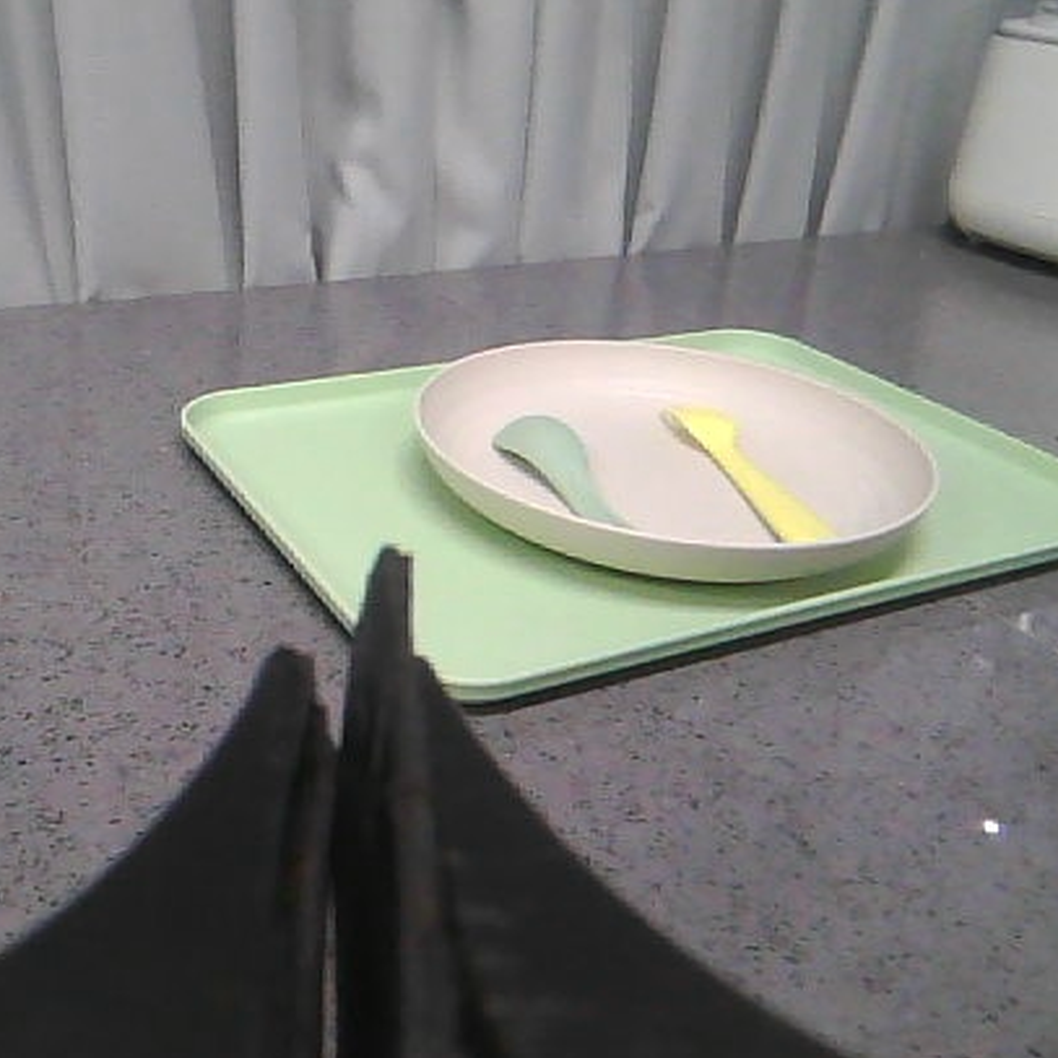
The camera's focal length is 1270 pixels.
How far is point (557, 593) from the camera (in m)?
0.483
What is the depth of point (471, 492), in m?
0.509
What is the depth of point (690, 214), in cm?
98.7
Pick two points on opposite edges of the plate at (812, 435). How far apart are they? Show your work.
True size ≈ 21.1 cm
Opposite edges: (416, 419), (929, 505)
Apparent size = √((929 − 416)² + (505 − 419)²) = 520 px
